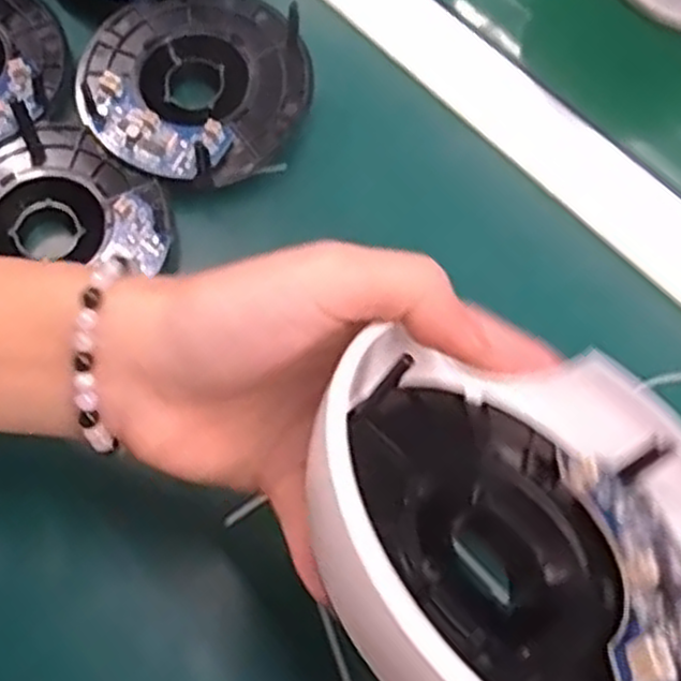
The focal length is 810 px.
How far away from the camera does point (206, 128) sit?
0.329 meters

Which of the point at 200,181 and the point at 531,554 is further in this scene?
the point at 200,181

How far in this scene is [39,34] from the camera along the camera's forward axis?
0.352 metres

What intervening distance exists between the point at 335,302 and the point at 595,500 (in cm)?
9.1

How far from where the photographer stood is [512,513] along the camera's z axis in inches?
8.79

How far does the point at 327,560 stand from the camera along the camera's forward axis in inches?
7.50

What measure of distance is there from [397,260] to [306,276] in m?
0.023

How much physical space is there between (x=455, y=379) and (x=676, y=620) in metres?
0.078

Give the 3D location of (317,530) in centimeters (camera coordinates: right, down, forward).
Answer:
(-0.6, 4.3, 19.1)

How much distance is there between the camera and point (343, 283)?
0.640ft

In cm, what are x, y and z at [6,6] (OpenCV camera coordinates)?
(-15.7, -15.8, 35.4)

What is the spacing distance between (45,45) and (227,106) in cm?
9.3

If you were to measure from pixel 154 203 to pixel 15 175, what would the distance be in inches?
2.41

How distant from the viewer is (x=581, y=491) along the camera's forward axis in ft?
0.757

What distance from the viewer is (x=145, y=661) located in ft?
0.933

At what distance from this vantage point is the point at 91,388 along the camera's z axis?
0.669ft

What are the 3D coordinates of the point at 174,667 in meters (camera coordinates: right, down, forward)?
(-0.059, 0.114, 0.285)

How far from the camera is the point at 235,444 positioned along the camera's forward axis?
0.221 meters

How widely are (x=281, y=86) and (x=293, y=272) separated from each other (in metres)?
0.186

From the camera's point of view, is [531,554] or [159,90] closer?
[531,554]
